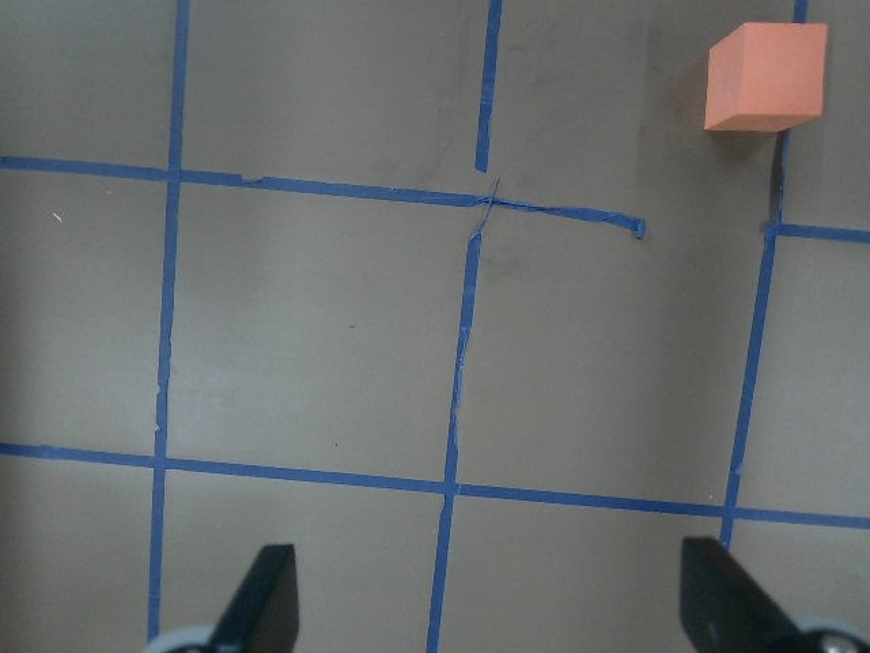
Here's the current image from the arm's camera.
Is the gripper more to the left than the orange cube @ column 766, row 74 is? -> yes
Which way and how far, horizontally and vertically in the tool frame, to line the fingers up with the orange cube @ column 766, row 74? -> right 8.4 in, up 8.1 in
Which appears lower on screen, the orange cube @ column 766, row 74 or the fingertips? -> the fingertips
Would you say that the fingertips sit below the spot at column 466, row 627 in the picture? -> no
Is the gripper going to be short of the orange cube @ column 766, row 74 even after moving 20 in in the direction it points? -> no
